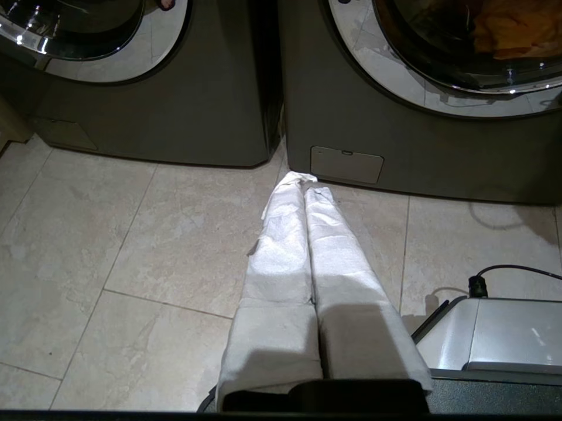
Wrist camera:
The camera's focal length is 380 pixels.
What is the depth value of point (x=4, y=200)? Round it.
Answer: ~125 cm
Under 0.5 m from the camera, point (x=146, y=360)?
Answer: Nope
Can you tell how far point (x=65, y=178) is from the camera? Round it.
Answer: ~126 cm
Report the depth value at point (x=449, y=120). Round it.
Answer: ~78 cm
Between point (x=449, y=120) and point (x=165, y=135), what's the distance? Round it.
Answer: ~72 cm
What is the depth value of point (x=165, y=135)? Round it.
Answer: ~107 cm
